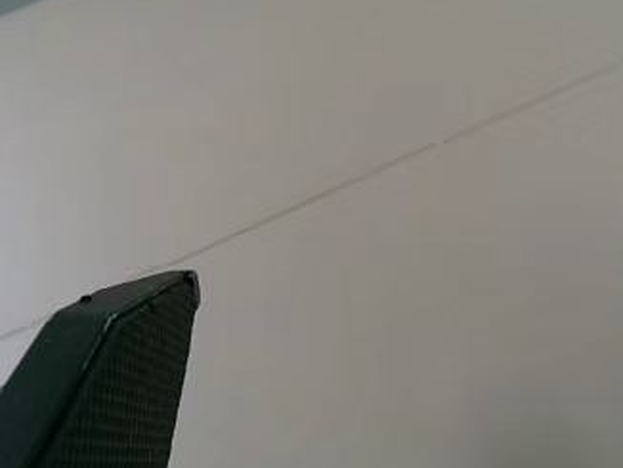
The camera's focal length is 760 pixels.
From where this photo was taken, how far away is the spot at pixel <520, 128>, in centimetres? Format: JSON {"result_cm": 37.9}
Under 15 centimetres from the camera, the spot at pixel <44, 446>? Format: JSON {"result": true}
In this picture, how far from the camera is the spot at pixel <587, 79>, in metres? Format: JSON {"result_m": 0.390}
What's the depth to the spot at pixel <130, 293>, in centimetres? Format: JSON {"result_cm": 8.7}
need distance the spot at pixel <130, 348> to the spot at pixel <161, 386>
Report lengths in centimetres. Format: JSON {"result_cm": 1.2}
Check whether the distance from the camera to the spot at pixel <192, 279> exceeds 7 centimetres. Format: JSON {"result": true}
